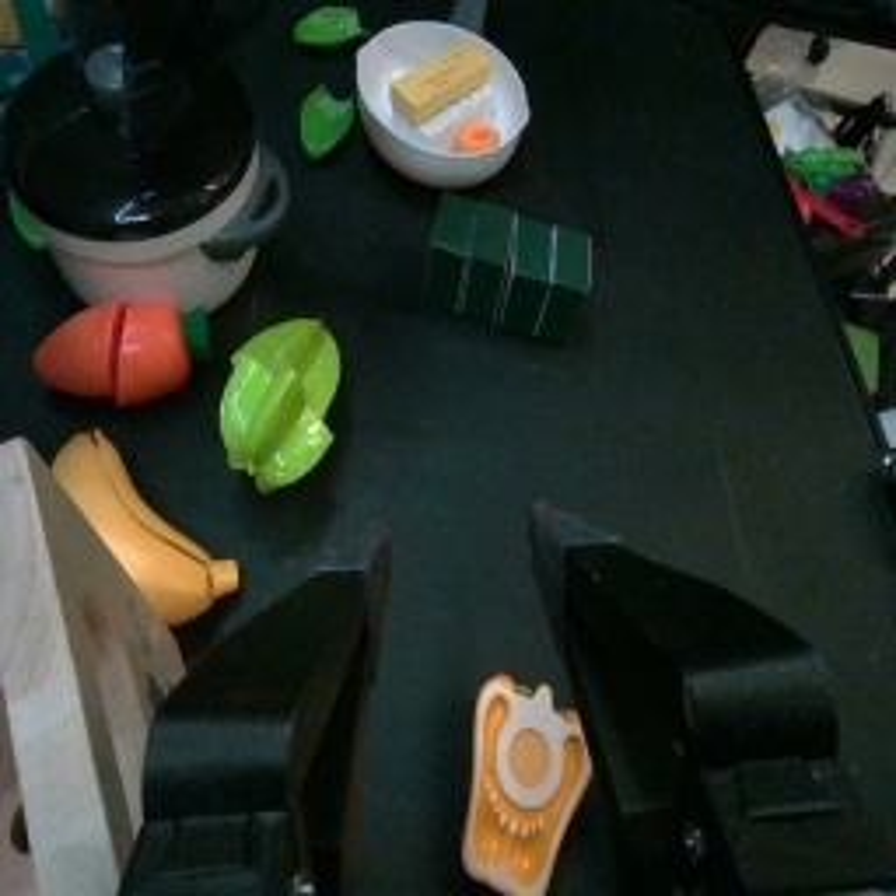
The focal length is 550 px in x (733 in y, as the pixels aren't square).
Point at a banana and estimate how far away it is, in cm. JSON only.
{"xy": [134, 526], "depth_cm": 21.8}
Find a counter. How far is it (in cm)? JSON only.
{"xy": [666, 386], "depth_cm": 32.5}
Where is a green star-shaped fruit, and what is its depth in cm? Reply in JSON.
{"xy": [281, 393], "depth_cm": 23.8}
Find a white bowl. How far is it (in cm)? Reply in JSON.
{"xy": [446, 166], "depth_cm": 33.7}
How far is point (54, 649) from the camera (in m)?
0.109
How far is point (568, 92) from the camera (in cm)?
42.2
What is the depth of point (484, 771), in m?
0.211
